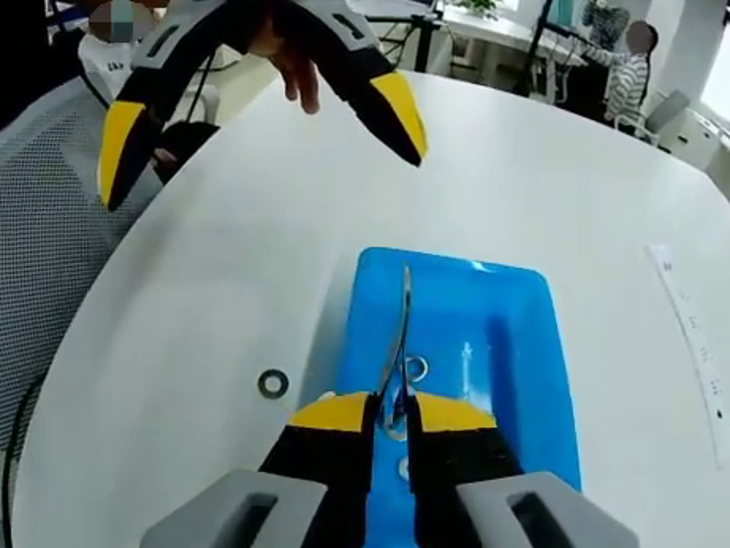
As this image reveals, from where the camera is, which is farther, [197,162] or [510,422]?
[197,162]

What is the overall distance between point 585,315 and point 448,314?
5.13 inches

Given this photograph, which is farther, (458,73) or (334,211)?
(458,73)

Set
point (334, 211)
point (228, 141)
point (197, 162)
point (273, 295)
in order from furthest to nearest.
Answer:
1. point (228, 141)
2. point (197, 162)
3. point (334, 211)
4. point (273, 295)

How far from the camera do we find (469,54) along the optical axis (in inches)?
108.49

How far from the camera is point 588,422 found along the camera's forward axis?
182 mm

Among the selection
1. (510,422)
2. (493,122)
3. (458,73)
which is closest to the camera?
(510,422)

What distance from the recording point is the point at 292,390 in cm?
19.4

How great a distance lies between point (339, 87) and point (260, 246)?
152mm

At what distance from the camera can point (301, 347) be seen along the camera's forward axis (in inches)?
8.39

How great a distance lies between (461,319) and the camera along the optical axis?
23.1 centimetres

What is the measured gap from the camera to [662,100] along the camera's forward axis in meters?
1.229

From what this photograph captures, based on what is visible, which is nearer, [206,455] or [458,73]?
[206,455]

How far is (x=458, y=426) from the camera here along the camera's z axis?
0.271ft

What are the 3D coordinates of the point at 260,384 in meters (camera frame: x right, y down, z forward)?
(-0.066, 0.069, 0.194)

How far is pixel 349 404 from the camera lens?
98 mm

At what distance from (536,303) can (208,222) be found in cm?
27.4

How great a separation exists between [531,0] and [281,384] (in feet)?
14.212

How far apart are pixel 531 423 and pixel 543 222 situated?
0.755ft

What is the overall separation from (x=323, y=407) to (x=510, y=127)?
530 millimetres

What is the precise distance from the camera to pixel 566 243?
0.982 ft

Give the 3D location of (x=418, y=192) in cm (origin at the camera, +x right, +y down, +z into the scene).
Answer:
(5.4, -8.2, 32.8)

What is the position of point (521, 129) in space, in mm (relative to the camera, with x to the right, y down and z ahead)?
(260, -240, 476)
